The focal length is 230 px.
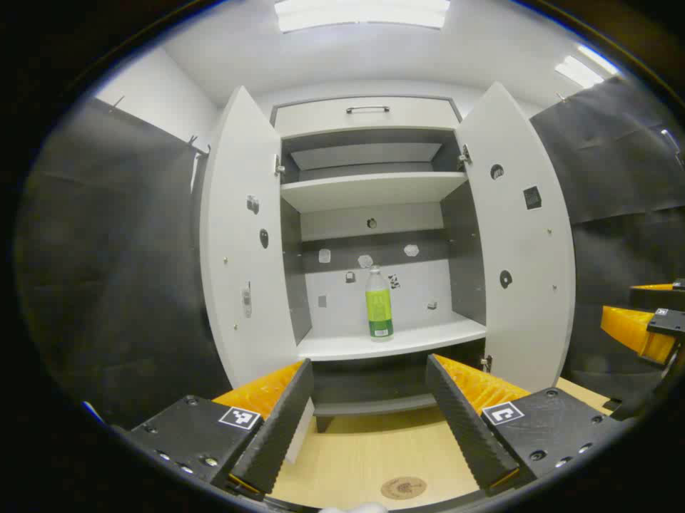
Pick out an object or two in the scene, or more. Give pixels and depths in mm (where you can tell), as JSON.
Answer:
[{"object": "round brown coaster", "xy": [403, 486]}, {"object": "white cabinet", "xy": [371, 192], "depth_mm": 590}, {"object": "wooden table", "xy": [371, 449]}, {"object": "clear bottle", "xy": [378, 304]}]

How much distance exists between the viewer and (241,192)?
30.9cm

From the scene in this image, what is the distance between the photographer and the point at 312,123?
481 millimetres

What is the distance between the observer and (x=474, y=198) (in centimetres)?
44.9

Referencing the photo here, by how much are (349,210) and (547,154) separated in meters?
0.599

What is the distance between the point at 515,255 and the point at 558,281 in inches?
4.61

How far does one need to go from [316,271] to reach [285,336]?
34.0 centimetres

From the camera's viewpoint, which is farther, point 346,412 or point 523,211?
point 346,412

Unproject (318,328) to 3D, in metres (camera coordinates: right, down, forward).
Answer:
(-0.083, 0.268, 0.713)

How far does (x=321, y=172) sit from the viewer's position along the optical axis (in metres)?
0.732

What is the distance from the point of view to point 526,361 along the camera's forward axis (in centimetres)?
26.2

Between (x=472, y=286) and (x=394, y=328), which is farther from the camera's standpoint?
(x=394, y=328)

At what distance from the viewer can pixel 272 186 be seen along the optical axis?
43.8cm

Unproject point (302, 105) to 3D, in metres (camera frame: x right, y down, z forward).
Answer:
(-0.126, -0.465, 0.490)

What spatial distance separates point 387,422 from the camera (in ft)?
1.635

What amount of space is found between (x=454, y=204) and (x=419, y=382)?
603 mm

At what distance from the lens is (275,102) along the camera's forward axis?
1.380m

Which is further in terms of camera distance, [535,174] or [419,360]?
[419,360]
